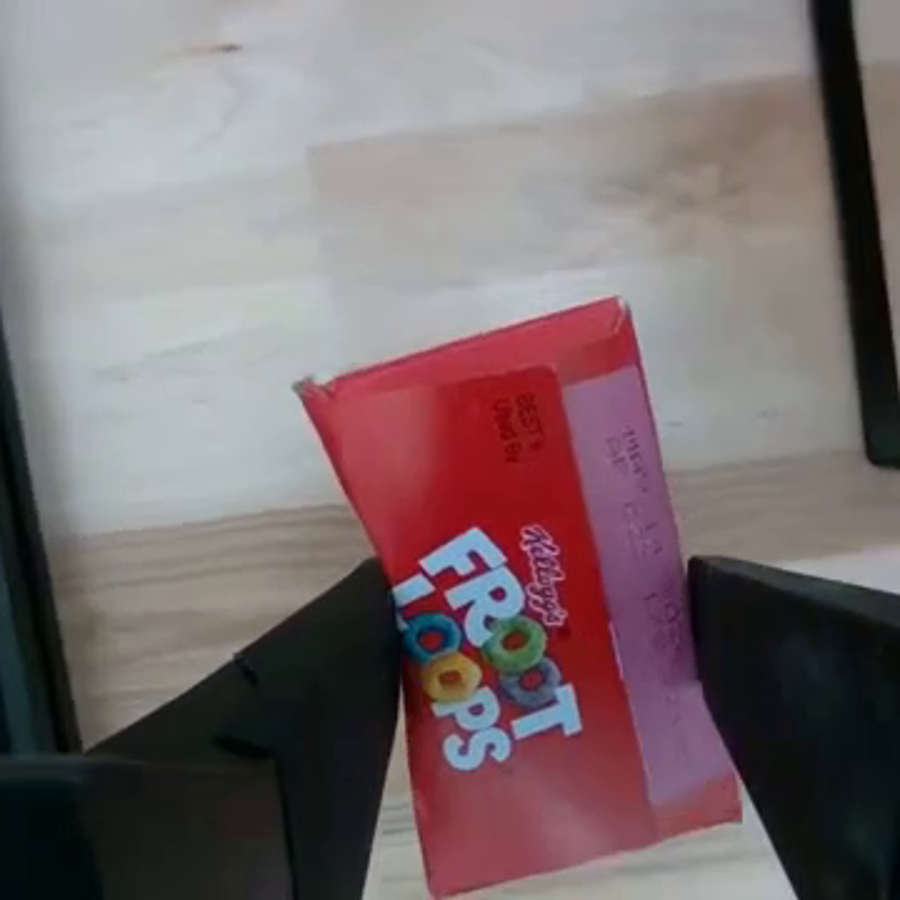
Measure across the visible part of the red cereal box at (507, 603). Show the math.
Real span ≈ 3.5 cm
Edge pixels: (403, 631), (679, 558)
Span in pixels = sqrt((679 - 403)^2 + (631 - 558)^2) = 285 px
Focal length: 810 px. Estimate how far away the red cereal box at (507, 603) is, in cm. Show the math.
Depth = focal length * real span / span in pixels = 810 * 3.5 / 285 = 9.9 cm
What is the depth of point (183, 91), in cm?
20.8
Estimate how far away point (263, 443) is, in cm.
21.7
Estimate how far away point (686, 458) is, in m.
0.219
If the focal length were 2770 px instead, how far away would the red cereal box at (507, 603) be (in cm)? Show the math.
Depth = focal length * real span / span in pixels = 2770 * 3.5 / 285 = 34.0 cm
